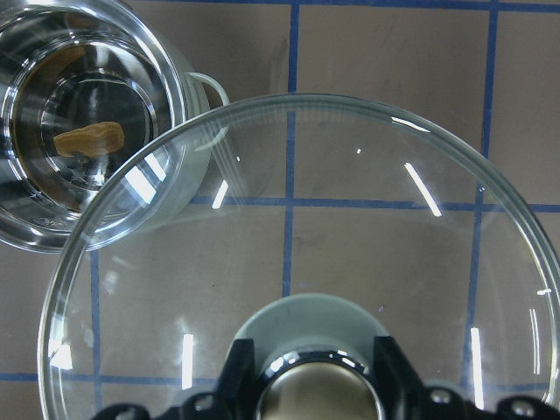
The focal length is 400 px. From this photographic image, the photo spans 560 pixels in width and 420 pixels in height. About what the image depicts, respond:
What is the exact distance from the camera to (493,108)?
48.7 centimetres

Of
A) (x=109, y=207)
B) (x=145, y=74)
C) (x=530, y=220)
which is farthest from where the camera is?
(x=145, y=74)

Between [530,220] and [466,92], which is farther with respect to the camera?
[466,92]

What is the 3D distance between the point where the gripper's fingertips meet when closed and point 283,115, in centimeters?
11.5

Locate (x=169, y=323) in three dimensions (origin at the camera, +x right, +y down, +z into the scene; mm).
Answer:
(-134, 134, 468)

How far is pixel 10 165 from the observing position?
0.432m

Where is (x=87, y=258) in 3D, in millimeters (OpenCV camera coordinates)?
(-102, 26, 207)

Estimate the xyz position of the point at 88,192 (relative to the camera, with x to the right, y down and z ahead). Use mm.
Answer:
(-225, -17, 462)

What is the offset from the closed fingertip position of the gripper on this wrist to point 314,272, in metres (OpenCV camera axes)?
(0.026, 0.022, 0.347)

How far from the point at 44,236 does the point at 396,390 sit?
38.0cm

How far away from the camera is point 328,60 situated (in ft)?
1.575

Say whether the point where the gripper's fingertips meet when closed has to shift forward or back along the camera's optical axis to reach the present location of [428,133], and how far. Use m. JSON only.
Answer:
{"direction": "forward", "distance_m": 0.034}

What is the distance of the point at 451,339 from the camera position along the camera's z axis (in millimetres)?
509

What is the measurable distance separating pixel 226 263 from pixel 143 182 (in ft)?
0.902

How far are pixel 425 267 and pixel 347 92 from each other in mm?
235

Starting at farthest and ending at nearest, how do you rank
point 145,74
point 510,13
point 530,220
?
point 510,13
point 145,74
point 530,220

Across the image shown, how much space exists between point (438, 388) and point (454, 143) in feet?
0.393

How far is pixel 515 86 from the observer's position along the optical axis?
19.05 inches

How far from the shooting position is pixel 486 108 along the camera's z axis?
1.597 ft

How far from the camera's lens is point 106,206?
208 millimetres

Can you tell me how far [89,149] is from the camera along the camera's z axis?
458 mm

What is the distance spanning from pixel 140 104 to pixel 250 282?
0.771 feet

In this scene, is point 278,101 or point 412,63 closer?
point 278,101

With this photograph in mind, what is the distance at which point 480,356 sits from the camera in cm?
48.1

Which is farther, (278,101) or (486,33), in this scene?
(486,33)

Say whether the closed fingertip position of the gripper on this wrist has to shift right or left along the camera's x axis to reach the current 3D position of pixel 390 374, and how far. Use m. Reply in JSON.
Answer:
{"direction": "right", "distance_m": 0.023}

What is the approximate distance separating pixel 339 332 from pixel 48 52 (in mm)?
434
